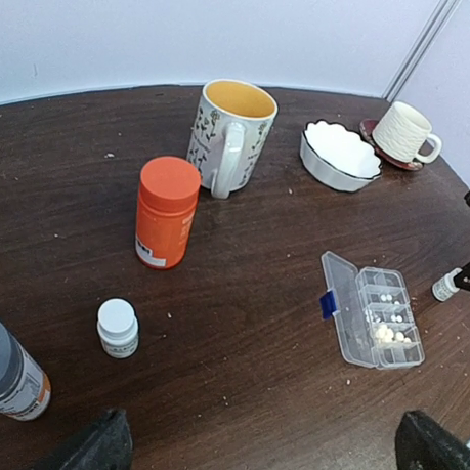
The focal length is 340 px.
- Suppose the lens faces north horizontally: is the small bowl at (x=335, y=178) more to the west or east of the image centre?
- east
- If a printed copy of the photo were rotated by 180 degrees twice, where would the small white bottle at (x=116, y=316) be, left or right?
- left
